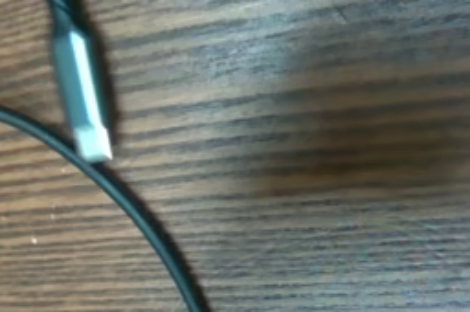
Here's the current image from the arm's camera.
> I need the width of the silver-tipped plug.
1.0 centimetres
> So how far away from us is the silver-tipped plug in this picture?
13.6 centimetres
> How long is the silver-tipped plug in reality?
3.2 centimetres
